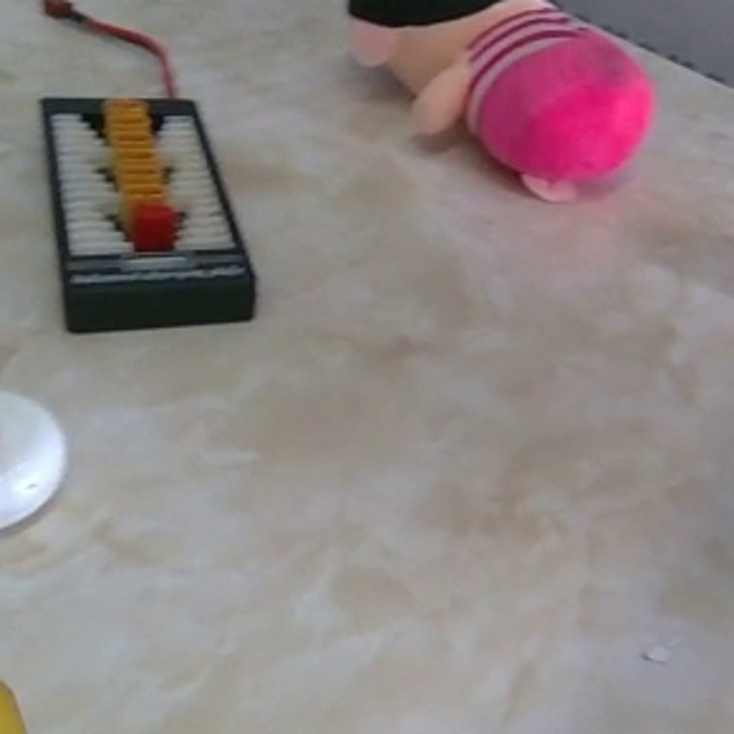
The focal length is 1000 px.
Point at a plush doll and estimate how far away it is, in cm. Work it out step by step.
Location: (450, 6)
Opposite edges: (418, 128), (557, 8)
Apparent size = √((557 - 418)² + (128 - 8)²) = 184 px
True size ≈ 9.1 cm
Distance = focal length × true size / apparent size = 1000 × 9.1 / 184 = 49.5 cm
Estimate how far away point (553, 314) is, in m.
0.420
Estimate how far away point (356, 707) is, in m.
0.264
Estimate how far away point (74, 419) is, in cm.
32.0
